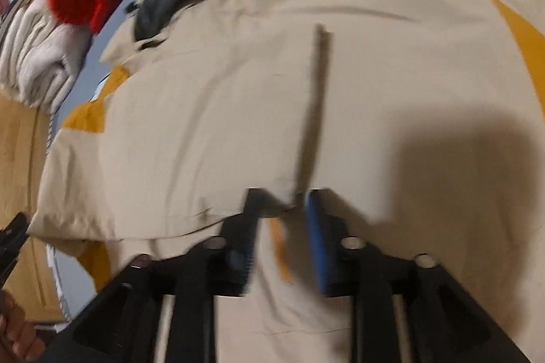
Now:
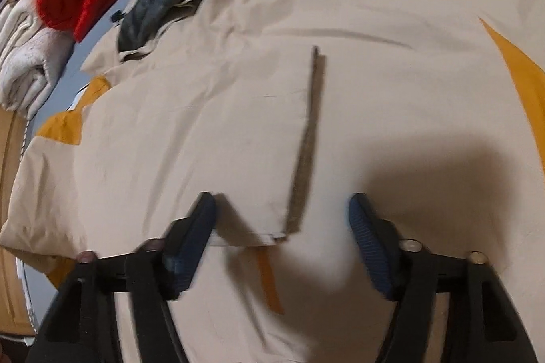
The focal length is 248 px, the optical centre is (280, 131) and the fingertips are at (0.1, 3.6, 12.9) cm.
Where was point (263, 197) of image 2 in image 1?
[273, 173]
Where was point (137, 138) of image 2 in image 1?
[157, 122]
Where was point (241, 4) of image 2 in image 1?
out of view
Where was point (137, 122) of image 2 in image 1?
[157, 107]
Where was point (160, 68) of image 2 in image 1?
[176, 54]
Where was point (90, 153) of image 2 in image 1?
[114, 139]
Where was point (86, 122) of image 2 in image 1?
[108, 111]
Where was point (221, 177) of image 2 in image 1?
[234, 155]
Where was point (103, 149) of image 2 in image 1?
[126, 135]
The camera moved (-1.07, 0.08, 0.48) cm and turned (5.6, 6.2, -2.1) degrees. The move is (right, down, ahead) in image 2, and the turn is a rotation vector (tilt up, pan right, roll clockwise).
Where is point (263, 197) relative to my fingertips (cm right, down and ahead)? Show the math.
Match in image 1: (273, 173)
Lens distortion: small
With the camera's turn undone = (273, 173) rotated by (-5.6, -6.2, 2.1) degrees = (243, 198)
Shift in x = 243 - 263 = -20 px
Pixels from centre = 243 - 280 = -37 px
Depth = (focal length * move right - pixels from centre * move ahead) / shift = (248 * (-1.07) - (-37) * 0.48) / (-20) = (-265.36 - (-17.76)) / (-20) = -247.6 / (-20) = 12.4 cm
Right of the camera = (x - centre x) * depth / focal length = (263 - 280) * 12.4 / 248 = -0.9 cm
Down from the camera = (y - centre y) * depth / focal length = (197 - 131) * 12.4 / 248 = 3.3 cm
From the fingertips = (right, down, depth) - fingertips = (-0.9, 3.3, 12.4) - (0.1, 3.6, 12.9) = (-1.0, -0.3, -0.5) cm
Would closing now pinch that exact spot? yes
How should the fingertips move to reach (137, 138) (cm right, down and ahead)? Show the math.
Match in image 1: (157, 122)
Lens distortion: too large to triangulate
Depth: about 19.5 cm
Right of the camera: about -12.8 cm
Down from the camera: about 0.6 cm
From the fingertips = (right, down, depth) - fingertips = (-12.8, 0.6, 19.5) - (0.1, 3.6, 12.9) = (-12.9, -3.0, 6.6) cm
Would closing now pinch that exact spot? no
